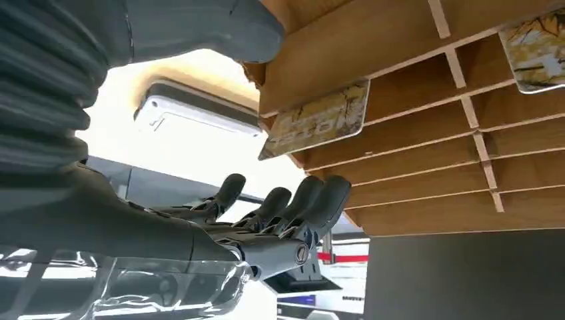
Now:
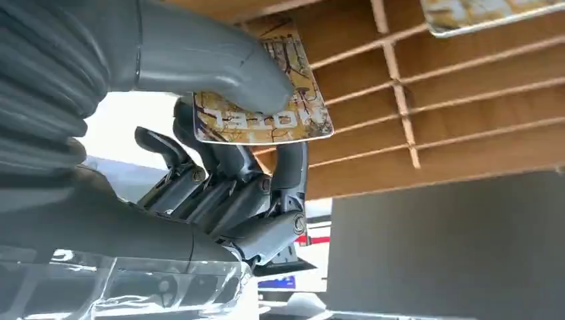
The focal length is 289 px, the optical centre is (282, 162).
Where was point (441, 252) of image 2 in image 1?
[499, 303]
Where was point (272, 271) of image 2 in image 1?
[294, 288]
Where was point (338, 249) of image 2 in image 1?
[377, 284]
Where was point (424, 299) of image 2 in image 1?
out of view
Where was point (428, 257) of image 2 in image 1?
[483, 306]
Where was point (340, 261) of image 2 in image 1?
[379, 297]
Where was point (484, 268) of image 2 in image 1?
out of view
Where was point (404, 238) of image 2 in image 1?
[453, 281]
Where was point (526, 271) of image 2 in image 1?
out of view
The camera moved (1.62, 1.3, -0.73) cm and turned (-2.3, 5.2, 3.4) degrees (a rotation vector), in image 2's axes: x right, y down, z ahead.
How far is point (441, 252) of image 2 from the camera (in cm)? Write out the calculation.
Match in image 1: (499, 303)
Lens distortion: small
Without the rotation = (499, 303) rotated by (2.3, -5.2, -3.4) degrees = (464, 270)
Parallax in x = 464 − 441 = 23 px
Pixels from centre = 464 − 282 = 182 px
Depth = (focal length × move right − pixels from centre × move ahead) / parallax = (289 × 1.62 − 182 × (-0.73)) / 23 = (468.18 − (-132.86)) / 23 = 601.04 / 23 = 26.1 cm
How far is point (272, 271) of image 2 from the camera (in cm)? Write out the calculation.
Match in image 1: (294, 288)
Lens distortion: small
Without the rotation = (294, 288) rotated by (2.3, -5.2, -3.4) degrees = (275, 274)
Parallax in x = 275 − 272 = 3 px, too small to triangulate
Estimated depth ≈ 143.3 cm
